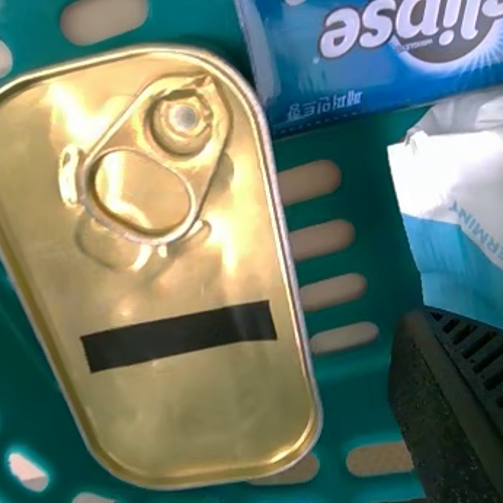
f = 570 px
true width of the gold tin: 5.6 cm
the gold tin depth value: 10.4 cm
